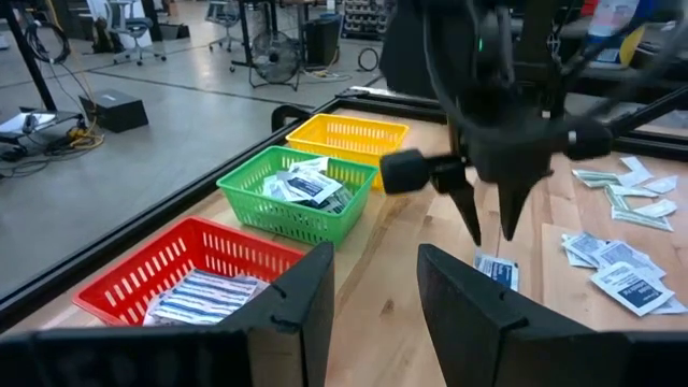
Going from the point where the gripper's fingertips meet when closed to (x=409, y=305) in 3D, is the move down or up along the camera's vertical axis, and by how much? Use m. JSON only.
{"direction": "down", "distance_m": 0.078}

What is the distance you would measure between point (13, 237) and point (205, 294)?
6.831 ft

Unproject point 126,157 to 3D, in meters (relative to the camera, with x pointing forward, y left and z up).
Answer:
(2.433, 1.554, 0.275)

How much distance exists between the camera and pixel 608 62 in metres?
0.831

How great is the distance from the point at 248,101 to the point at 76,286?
11.335 feet

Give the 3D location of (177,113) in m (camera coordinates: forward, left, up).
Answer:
(3.191, 1.558, 0.766)

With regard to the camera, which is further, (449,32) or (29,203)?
(29,203)

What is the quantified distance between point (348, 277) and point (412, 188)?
0.109m

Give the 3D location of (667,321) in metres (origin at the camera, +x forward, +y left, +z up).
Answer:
(0.296, -0.274, -0.107)

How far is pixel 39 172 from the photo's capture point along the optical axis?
2.246 metres

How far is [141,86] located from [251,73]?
3.990 ft

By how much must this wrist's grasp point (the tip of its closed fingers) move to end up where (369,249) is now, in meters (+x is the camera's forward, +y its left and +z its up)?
(0.263, -0.014, -0.038)

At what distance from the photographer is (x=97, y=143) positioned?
8.614 feet

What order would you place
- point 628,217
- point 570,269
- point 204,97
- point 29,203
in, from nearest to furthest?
point 570,269 → point 628,217 → point 29,203 → point 204,97

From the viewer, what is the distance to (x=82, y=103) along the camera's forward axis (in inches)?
115.20

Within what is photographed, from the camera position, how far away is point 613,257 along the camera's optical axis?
35.3cm

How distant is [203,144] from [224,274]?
2.532 metres

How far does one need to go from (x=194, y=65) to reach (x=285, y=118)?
4770 mm

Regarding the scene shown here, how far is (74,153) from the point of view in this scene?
249.7 centimetres

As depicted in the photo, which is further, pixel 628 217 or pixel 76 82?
pixel 76 82

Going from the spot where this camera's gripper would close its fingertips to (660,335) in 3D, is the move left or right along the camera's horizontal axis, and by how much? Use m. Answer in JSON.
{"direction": "right", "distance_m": 0.023}

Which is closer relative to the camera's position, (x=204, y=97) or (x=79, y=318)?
(x=79, y=318)

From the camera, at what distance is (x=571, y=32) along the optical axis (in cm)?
86.6

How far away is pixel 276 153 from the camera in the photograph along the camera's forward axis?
45.4 cm

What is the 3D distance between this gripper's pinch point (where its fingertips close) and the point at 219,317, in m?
0.190

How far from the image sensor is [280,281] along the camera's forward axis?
0.078 metres

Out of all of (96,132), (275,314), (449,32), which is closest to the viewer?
(275,314)
